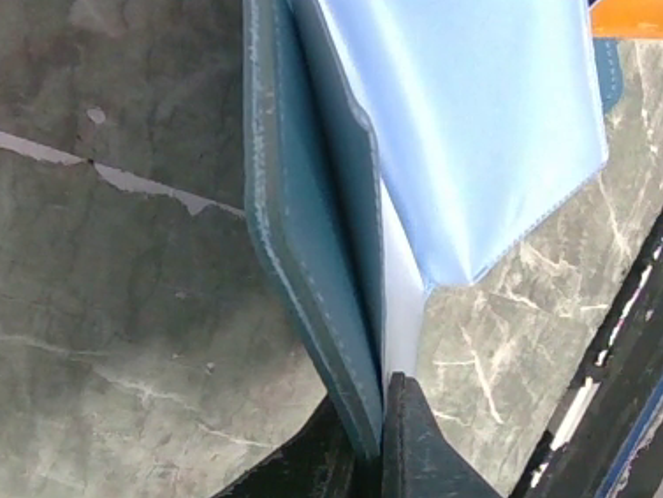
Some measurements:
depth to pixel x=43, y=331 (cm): 14.0
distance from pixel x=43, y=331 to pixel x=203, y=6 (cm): 6.3
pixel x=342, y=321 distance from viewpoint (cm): 10.8
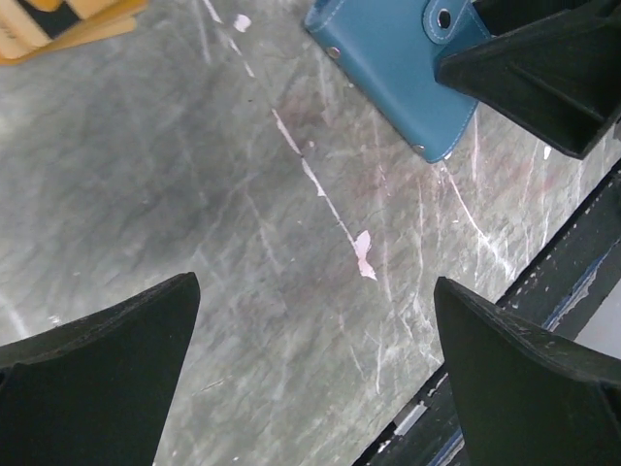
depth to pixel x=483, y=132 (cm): 26.7
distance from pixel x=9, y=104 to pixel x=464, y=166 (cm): 23.4
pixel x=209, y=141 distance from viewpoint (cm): 18.3
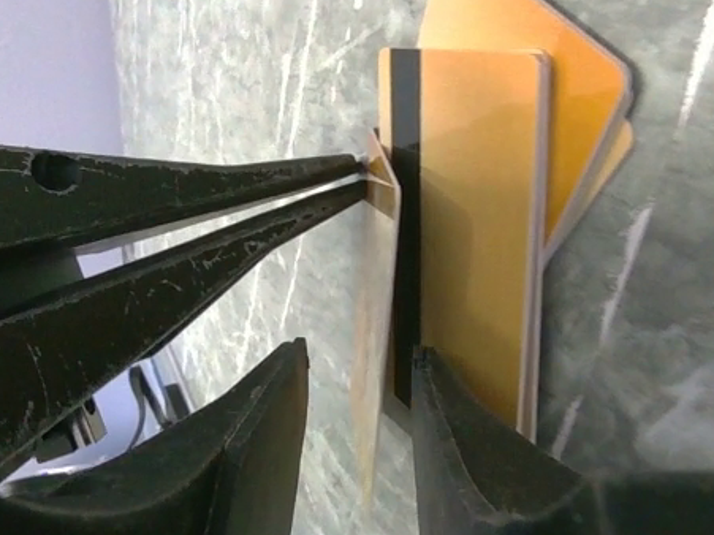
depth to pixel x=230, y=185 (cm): 15.2
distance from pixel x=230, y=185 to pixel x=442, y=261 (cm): 4.9
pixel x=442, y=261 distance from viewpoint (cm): 14.7
